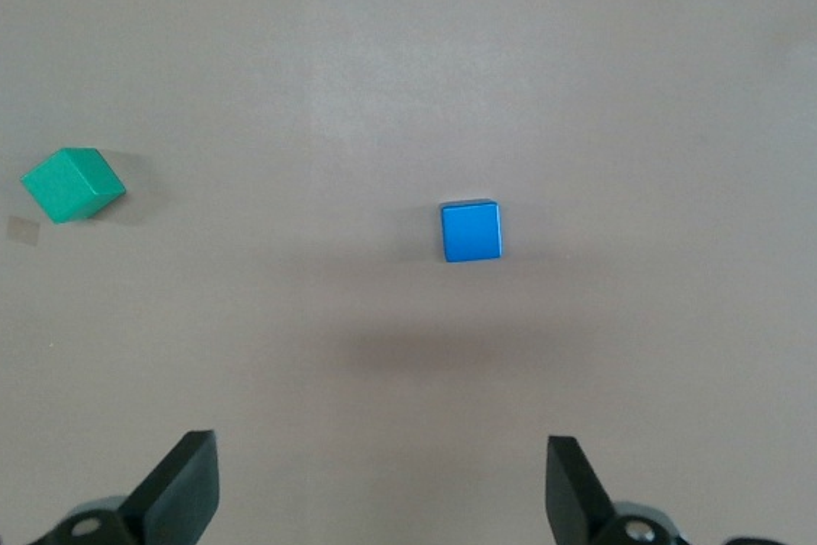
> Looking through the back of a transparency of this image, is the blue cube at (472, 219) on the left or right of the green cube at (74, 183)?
Left
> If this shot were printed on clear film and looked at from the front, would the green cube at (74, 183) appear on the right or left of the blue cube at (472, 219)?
Left
